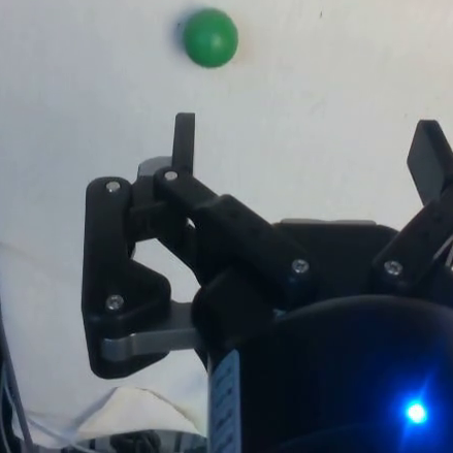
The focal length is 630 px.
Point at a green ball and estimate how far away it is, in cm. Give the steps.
Pixel: (209, 32)
Endpoints: (197, 12), (223, 64)
Apparent size = √((223 - 197)² + (64 - 12)²) = 58 px
True size ≈ 4.2 cm
Depth = focal length · true size / apparent size = 630 · 4.2 / 58 = 45.6 cm
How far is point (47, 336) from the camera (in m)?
0.75
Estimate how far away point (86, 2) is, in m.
0.49
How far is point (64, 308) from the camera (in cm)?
71.5
